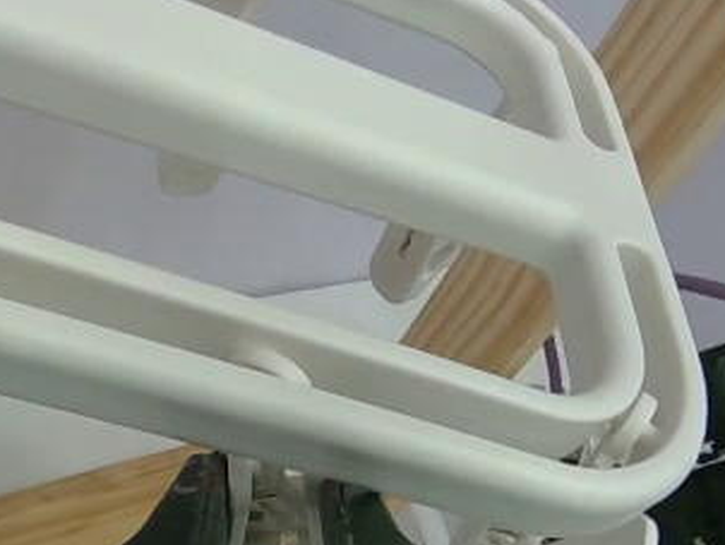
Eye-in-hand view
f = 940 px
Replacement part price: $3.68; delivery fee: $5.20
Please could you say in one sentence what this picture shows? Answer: It is a close-up of a white, slotted plastic frame with rounded edges, seen in front of pale surfaces and pieces of wood.
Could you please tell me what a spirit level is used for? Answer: A spirit level is used to check whether a surface is perfectly horizontal or vertical.
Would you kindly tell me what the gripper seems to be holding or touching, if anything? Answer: Apparently a small white plastic part.
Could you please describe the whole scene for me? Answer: A white plastic frame with long slots and a rounded corner fills most of the view, with small white plastic pieces around it. Behind it are pale surfaces and light-coloured wood, and a dark area shows at the right edge. Dark gripper fingers are visible at the bottom.
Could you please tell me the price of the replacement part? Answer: The replacement part costs $3.68.
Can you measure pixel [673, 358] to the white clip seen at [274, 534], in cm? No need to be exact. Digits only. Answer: 7
